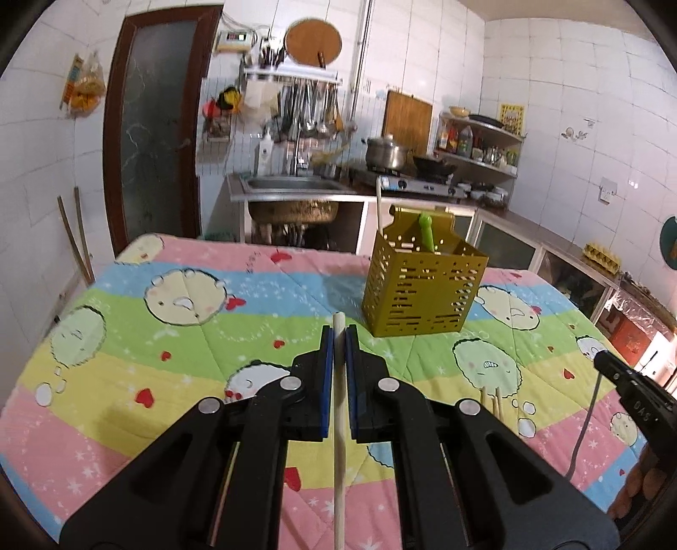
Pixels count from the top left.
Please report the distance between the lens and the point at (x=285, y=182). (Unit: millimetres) About 1259 millimetres from the camera.
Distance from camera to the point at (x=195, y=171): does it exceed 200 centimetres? No
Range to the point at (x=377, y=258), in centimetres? About 35.4 centimetres from the camera.
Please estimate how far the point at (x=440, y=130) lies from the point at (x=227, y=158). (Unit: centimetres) ~163.6 centimetres
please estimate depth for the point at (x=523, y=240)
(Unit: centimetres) The camera is 128.7 centimetres from the point at (x=523, y=240).
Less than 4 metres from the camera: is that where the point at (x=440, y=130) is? Yes
